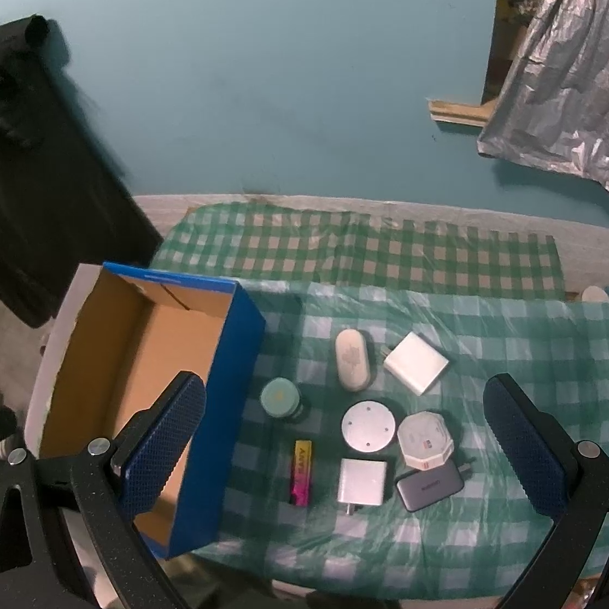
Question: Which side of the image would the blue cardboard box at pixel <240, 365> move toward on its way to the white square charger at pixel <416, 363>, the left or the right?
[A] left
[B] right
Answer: B

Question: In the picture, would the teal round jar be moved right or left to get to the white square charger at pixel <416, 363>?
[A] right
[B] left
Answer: A

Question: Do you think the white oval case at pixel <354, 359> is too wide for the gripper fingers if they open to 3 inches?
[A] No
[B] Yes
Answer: A

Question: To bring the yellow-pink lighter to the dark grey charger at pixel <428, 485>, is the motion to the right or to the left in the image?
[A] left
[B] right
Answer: B

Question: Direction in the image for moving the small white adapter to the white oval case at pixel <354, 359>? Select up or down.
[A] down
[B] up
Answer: B

